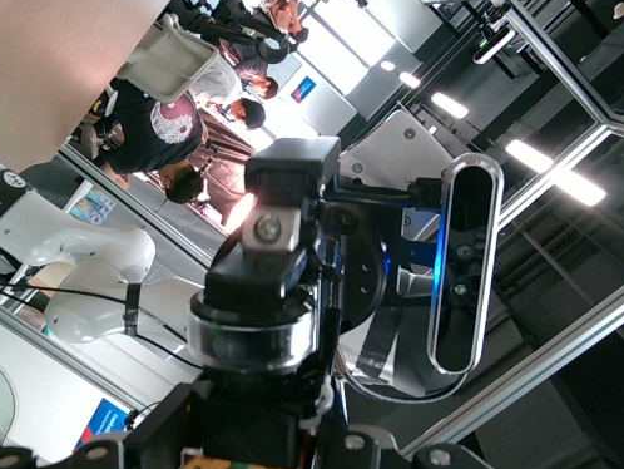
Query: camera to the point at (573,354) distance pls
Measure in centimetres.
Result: 96.5 centimetres
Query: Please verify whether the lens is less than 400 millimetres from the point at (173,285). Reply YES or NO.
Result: NO
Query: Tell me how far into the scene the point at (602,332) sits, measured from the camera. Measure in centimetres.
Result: 94.6 centimetres
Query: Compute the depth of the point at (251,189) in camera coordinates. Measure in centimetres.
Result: 16.0 centimetres
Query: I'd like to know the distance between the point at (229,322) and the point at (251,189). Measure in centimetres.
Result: 5.0 centimetres
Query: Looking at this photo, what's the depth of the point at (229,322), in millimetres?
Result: 127 millimetres
